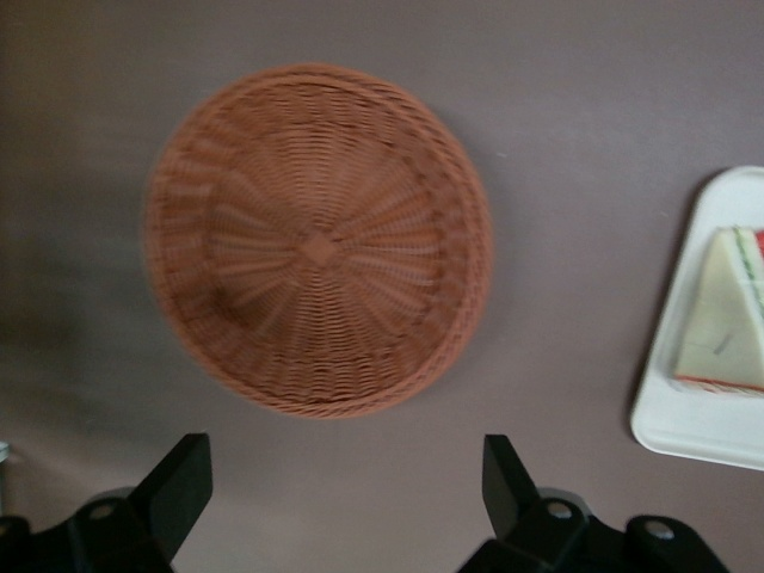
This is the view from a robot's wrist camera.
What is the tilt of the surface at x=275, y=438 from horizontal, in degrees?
0
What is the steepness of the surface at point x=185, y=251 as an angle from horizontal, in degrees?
58
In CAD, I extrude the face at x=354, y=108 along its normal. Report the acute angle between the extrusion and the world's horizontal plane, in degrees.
31
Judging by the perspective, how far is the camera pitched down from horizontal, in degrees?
74
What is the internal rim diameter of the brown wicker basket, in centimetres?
27.6
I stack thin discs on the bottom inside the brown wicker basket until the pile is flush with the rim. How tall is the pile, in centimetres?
4.5
